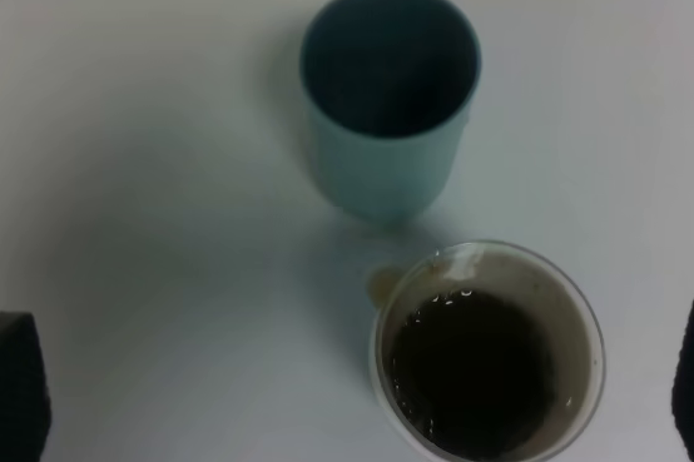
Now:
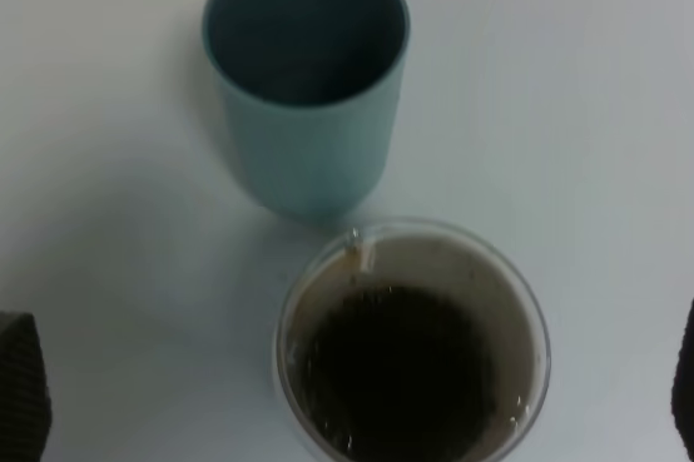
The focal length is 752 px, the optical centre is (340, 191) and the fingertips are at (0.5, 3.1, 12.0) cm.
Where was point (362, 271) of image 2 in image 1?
[439, 280]
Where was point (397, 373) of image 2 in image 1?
[467, 366]
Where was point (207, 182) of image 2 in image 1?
[287, 184]
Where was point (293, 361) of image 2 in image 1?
[384, 358]
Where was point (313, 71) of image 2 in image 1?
[387, 96]
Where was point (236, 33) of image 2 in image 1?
[324, 59]
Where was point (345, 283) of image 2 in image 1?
[423, 290]
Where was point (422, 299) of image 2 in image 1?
[490, 302]
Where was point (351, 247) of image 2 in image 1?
[433, 264]
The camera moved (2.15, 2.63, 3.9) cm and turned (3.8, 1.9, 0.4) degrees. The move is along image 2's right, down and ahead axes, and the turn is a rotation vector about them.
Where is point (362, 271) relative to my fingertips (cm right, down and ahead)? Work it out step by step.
Same point in image 1: (439, 280)
Lens distortion: small
Corrected for the turn = (439, 280) rotated by (-3.8, -1.9, -0.4) degrees = (415, 330)
Disparity in y = 330 − 271 = 59 px
Pixels from centre = 330 − 191 = 139 px
Depth = (focal length × move down − pixels from centre × move ahead) / disparity = (752 × 2.63 − 139 × 3.9) / 59 = (1977.76 − 542.1) / 59 = 1435.66 / 59 = 24.3 cm
Right of the camera = (x − centre x) × depth / focal length = (362 − 340) × 24.3 / 752 = 0.7 cm
Down from the camera = (y − centre y) × depth / focal length = (271 − 191) × 24.3 / 752 = 2.6 cm
Offset = (right, down, depth) − fingertips = (0.7, 2.6, 24.3) − (0.5, 3.1, 12.0) = (0.2, -0.5, 12.3) cm
Between the fingers? no
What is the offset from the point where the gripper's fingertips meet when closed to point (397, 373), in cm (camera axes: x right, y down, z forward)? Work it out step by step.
Same point in image 1: (467, 366)
Lens distortion: small
Corrected for the turn = (467, 366) rotated by (-3.8, -1.9, -0.4) degrees = (445, 418)
Disparity in x = 445 − 397 = 48 px
Pixels from centre = 445 − 340 = 105 px
Depth = (focal length × move right − pixels from centre × move ahead) / disparity = (752 × 2.15 − 105 × 3.9) / 48 = (1616.8 − 409.5) / 48 = 1207.3 / 48 = 25.2 cm
Right of the camera = (x − centre x) × depth / focal length = (397 − 340) × 25.2 / 752 = 1.9 cm
Down from the camera = (y − centre y) × depth / focal length = (373 − 191) × 25.2 / 752 = 6.1 cm
Offset = (right, down, depth) − fingertips = (1.9, 6.1, 25.2) − (0.5, 3.1, 12.0) = (1.4, 3.0, 13.2) cm
Between the fingers? no
